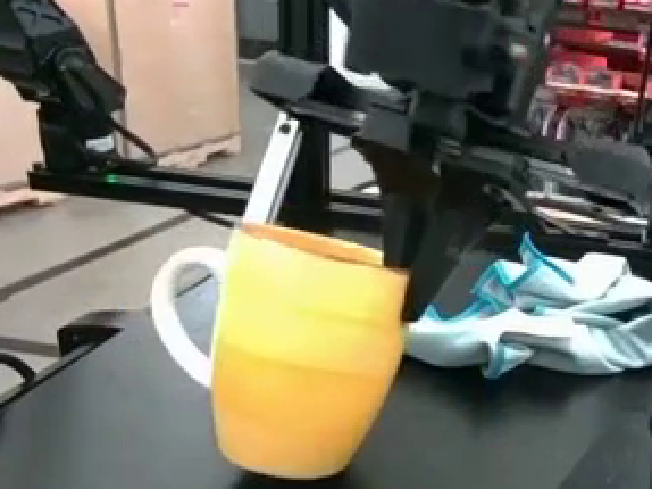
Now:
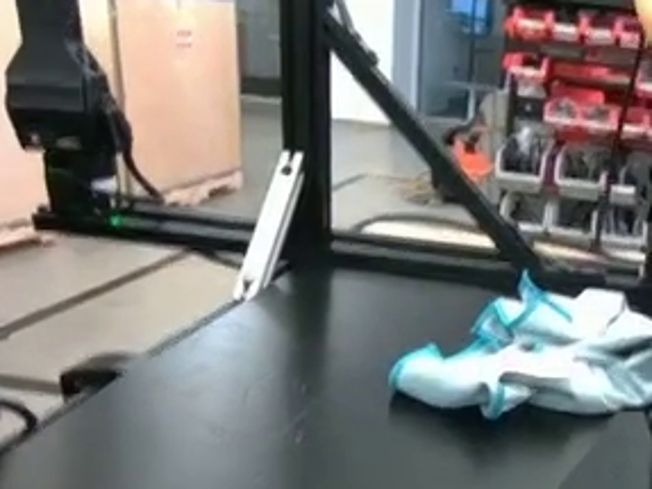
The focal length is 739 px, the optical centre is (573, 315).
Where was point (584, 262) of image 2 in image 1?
[587, 226]
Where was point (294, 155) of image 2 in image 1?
[292, 114]
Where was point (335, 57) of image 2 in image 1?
[334, 15]
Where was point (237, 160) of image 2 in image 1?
[235, 124]
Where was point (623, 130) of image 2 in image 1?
[625, 96]
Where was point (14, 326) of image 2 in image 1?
[14, 288]
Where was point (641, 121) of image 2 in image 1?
[644, 87]
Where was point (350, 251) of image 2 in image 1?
[349, 211]
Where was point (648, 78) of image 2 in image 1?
out of view
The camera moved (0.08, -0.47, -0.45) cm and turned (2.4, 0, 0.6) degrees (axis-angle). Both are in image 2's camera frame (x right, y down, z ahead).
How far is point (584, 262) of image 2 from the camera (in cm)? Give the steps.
Match in image 1: (587, 226)
Lens distortion: small
With the camera's turn undone = (587, 226) rotated by (-2.4, 0, -0.6) degrees = (586, 257)
Disparity in y = 257 - 262 = -5 px, too small to triangulate
Depth by eye: about 73.2 cm
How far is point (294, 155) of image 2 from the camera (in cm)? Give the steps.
Match in image 1: (292, 114)
Lens distortion: small
With the camera's turn undone = (292, 114) rotated by (-2.4, 0, -0.6) degrees = (293, 150)
Disparity in y = 150 - 155 = -5 px, too small to triangulate
Depth by eye: about 65.9 cm
